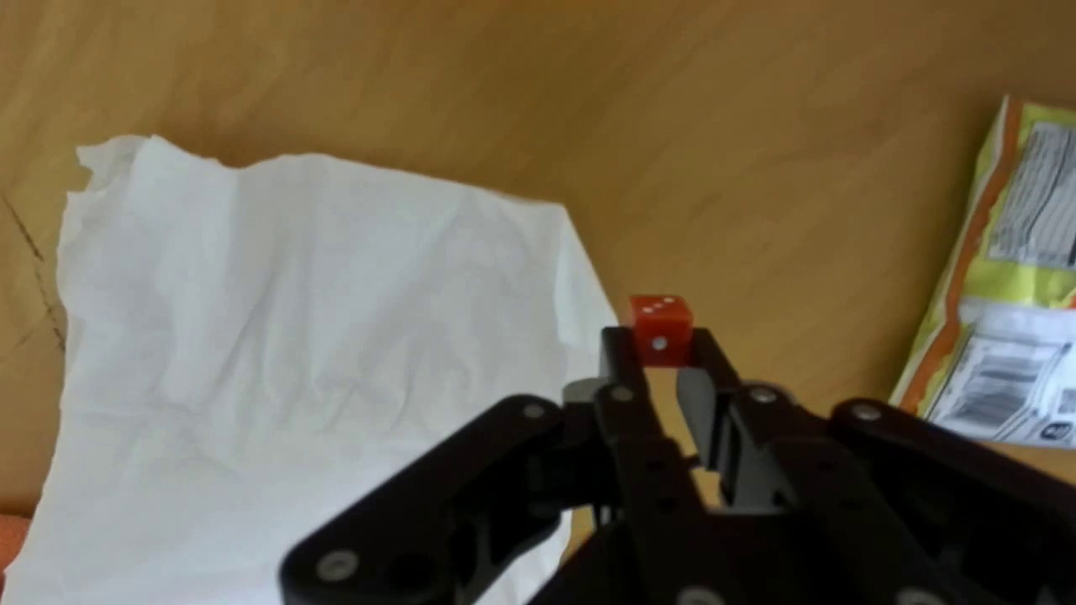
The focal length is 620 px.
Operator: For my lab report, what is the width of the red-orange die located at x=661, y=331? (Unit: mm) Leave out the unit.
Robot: 15
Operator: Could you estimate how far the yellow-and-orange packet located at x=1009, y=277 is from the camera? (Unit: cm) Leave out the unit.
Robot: 21.0
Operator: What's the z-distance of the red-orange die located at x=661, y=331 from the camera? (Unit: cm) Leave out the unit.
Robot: 15.9
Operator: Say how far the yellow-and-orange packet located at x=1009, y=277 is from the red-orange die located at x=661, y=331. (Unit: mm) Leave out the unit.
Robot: 139
